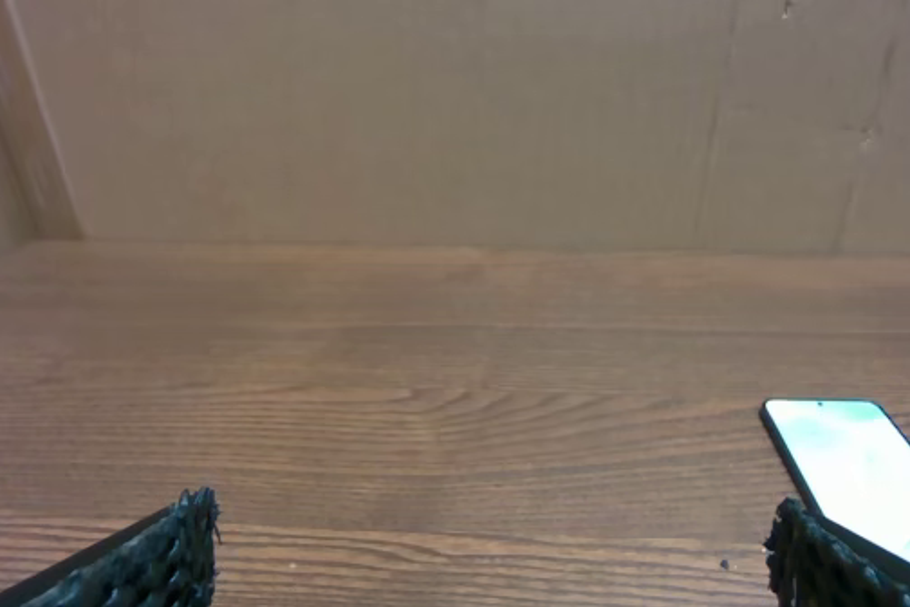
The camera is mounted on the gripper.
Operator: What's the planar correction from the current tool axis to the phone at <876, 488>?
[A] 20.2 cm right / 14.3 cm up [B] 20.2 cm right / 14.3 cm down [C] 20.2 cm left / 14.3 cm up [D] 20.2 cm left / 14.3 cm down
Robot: B
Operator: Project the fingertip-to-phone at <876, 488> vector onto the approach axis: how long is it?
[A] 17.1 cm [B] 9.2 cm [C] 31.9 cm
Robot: A
